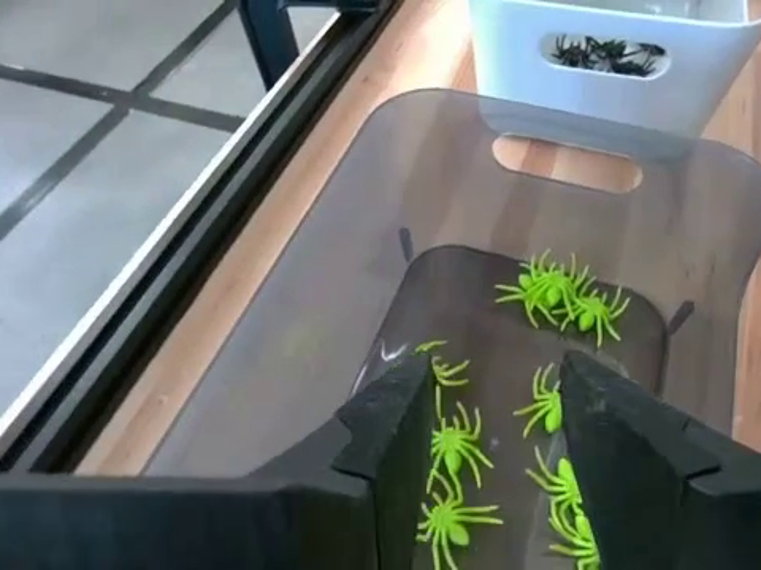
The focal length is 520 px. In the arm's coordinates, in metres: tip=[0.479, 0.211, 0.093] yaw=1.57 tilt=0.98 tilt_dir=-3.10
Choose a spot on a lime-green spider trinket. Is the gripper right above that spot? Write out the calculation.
Lime-green spider trinket: pixel (558, 483)
Going straight down, the gripper lands at: (500, 497)
Gap right in the picture ≈ 0.021 m
Gap up in the picture ≈ 0.003 m
Picture right, in the arm's axes = (cos(yaw), sin(yaw)) = (cos(1.57), sin(1.57)) = (0.001, 1.000)
Picture up, in the arm's axes = (-sin(yaw), cos(yaw)) = (-1.000, 0.001)
Move = gap right × picture right + gap up × picture up = 0.021 × (0.001, 1.000) + 0.003 × (-1.000, 0.001) = (-0.003, 0.021) m
Target = tip + move = (0.479, 0.211) + (-0.003, 0.021) = (0.476, 0.232) m
Distance to move = √((-0.003)² + 0.021²) = 0.021 m
Lined up (within 0.02 m)? 0.021 ≥ 0.02, so no
